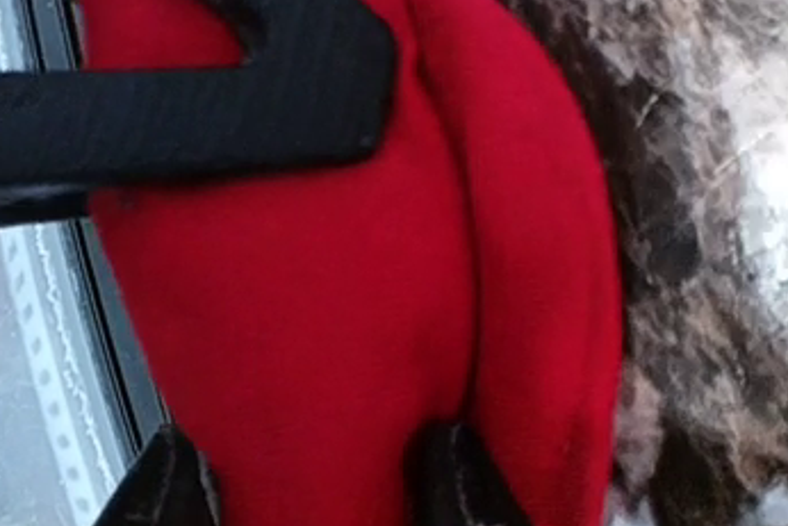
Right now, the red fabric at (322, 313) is 0.9in from the gripper tips.
